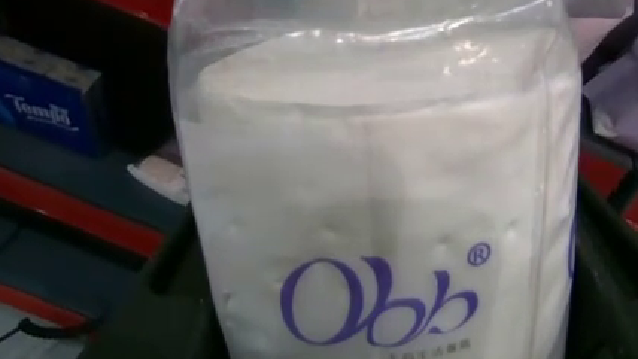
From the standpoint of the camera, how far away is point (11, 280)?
3.178 feet

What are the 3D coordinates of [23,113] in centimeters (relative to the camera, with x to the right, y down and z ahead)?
(-39.1, -8.8, 65.9)

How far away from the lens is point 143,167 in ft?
2.255

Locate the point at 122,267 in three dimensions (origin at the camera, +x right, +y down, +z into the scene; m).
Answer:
(-0.397, 0.179, 1.012)

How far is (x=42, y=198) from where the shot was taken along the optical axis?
683mm

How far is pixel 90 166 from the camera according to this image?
27.31 inches

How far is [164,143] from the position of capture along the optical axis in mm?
722

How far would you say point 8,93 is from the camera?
63.2cm

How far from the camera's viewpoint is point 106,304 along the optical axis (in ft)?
3.146

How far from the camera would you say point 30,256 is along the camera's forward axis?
3.260ft

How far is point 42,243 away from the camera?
3.309ft
